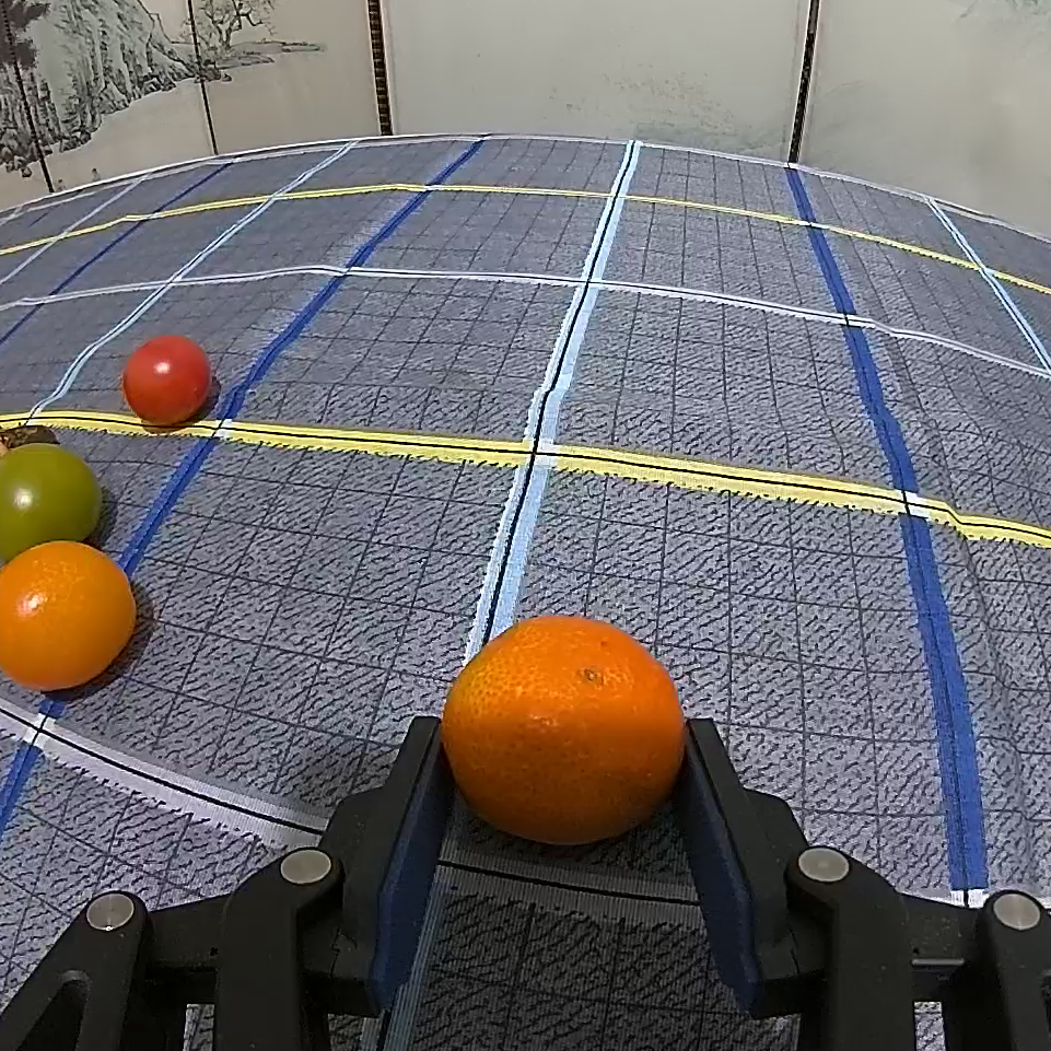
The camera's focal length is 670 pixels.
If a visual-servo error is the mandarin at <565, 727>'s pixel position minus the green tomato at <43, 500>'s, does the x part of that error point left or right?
Right
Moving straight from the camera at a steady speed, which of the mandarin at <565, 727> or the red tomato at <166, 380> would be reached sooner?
The mandarin
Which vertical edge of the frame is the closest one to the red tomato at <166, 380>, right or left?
Left
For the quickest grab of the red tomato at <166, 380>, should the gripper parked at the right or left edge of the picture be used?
Left
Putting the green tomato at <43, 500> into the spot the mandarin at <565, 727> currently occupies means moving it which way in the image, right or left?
Right
